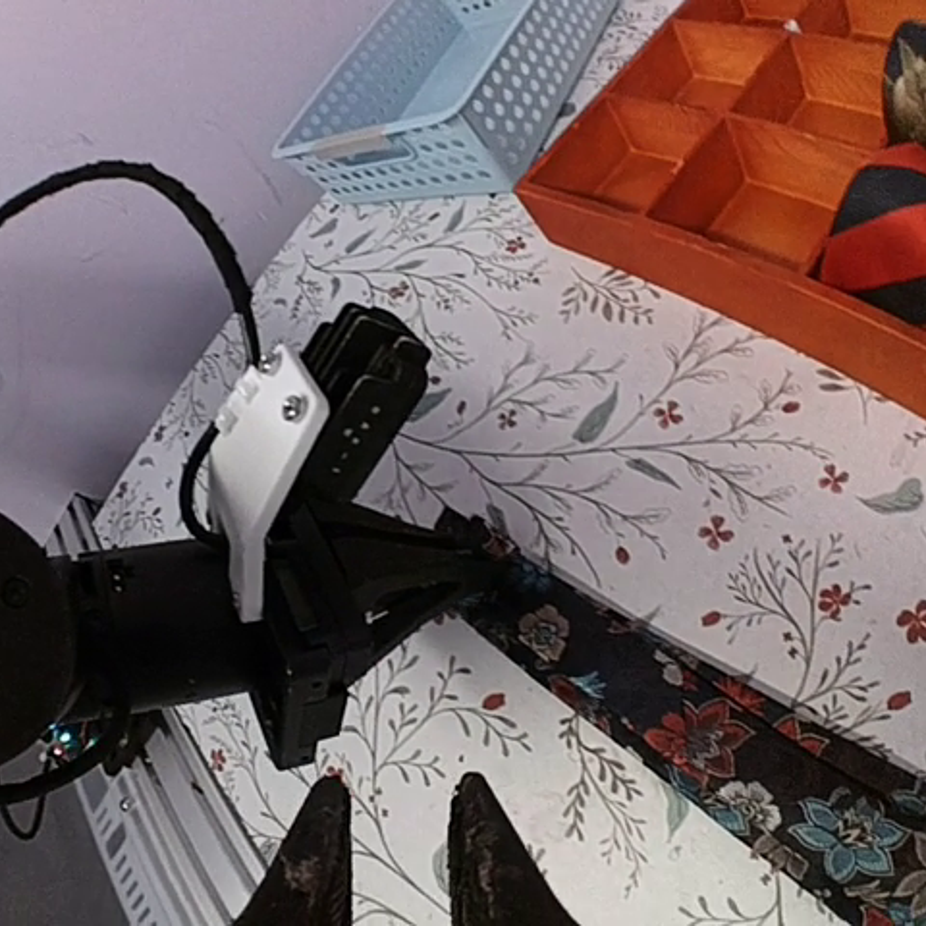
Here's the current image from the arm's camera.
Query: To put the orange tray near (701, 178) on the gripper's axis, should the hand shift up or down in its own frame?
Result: up
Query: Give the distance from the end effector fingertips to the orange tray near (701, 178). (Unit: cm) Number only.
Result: 31.2
